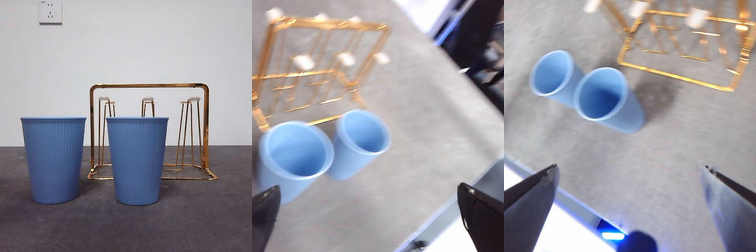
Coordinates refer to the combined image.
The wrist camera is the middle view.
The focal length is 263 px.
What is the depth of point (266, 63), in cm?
39.2
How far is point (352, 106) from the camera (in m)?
0.579
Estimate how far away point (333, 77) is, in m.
0.601
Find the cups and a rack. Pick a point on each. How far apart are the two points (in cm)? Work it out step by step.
Cups: pixel (295, 153), depth ≈ 37.9 cm
Rack: pixel (328, 23), depth ≈ 39.8 cm
Gap in the image plane ≈ 20.0 cm
Depth gap = 39.8 - 37.9 = 1.9 cm
Straight-line distance = √(gap in the image plane² + depth gap²) = √(20.0² + 1.9²) = 20.1 cm
